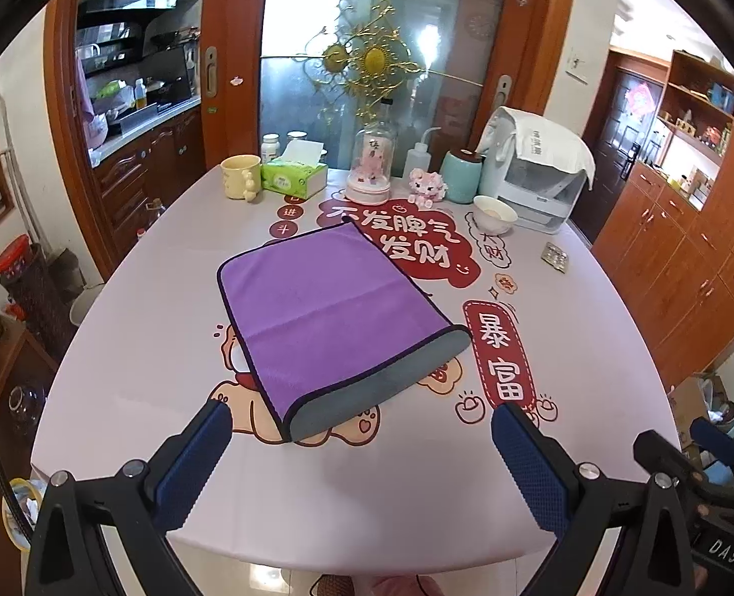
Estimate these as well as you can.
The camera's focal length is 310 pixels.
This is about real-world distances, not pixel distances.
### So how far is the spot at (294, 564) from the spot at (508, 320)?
19.0in

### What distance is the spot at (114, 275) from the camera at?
17.3in

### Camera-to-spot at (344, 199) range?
27.8in

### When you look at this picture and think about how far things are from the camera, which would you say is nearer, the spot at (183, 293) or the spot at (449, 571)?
the spot at (449, 571)

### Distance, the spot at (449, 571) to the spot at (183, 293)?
21.0in

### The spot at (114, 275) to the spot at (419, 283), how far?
22.6in

